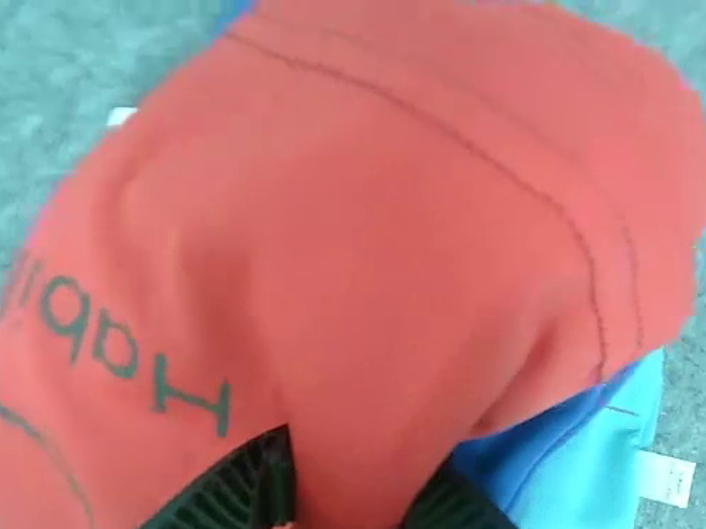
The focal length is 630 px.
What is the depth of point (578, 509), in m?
0.188
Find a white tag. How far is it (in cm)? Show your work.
Location: (665, 476)
Edge pixels: (638, 473), (690, 485)
Apparent size = √((690 - 638)² + (485 - 473)²) = 53 px
Actual size ≈ 1.6 cm
Distance = focal length · actual size / apparent size = 630 · 1.6 / 53 = 19.0 cm
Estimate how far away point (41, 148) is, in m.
0.221
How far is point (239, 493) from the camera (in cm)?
10.8
